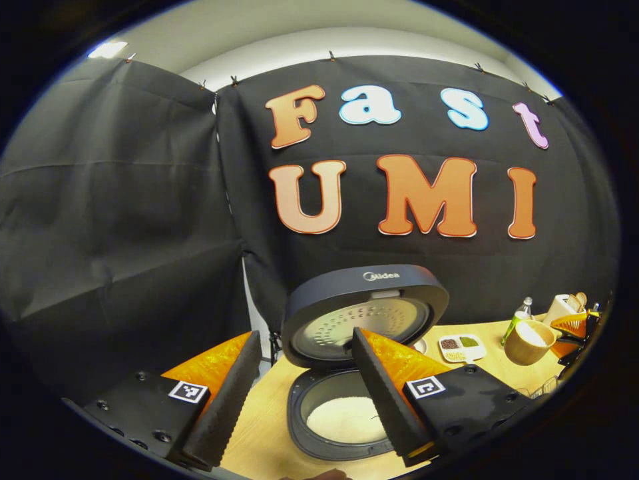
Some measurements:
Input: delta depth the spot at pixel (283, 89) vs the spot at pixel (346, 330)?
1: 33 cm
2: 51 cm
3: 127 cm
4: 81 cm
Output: 2
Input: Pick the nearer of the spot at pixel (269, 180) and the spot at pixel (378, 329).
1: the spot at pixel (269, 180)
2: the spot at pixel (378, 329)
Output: 2
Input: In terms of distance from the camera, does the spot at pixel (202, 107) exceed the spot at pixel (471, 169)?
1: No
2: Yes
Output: 2
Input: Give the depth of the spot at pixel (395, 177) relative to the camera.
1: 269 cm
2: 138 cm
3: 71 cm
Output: 3
